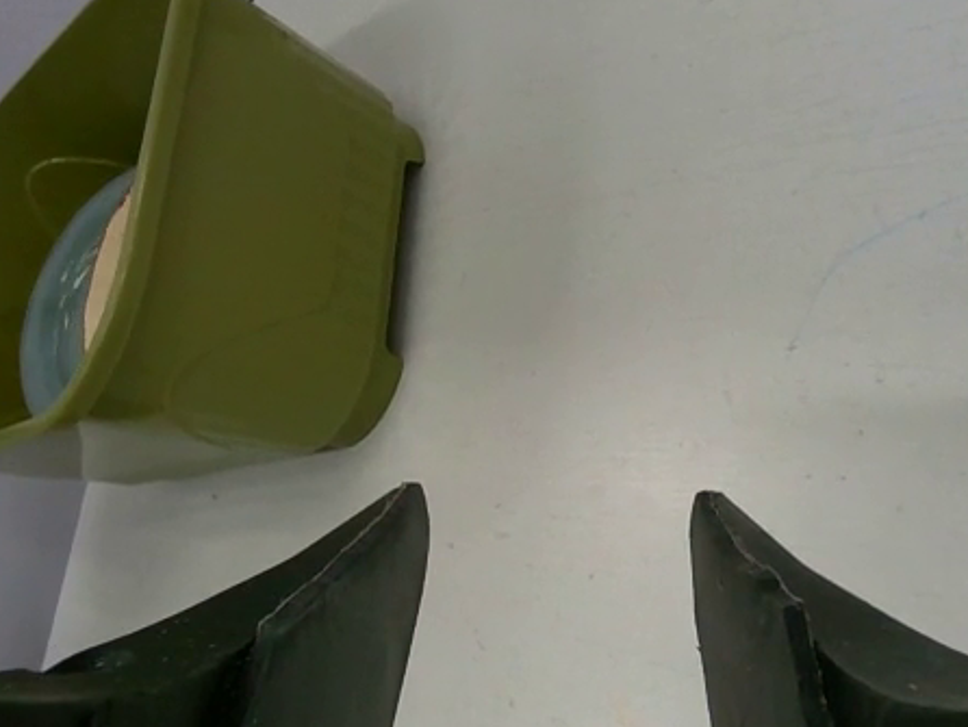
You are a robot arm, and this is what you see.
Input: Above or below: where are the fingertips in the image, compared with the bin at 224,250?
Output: below
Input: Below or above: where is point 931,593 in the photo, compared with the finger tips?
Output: below
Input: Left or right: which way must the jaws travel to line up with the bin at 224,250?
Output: left
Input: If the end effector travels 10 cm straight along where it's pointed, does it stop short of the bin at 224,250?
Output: yes
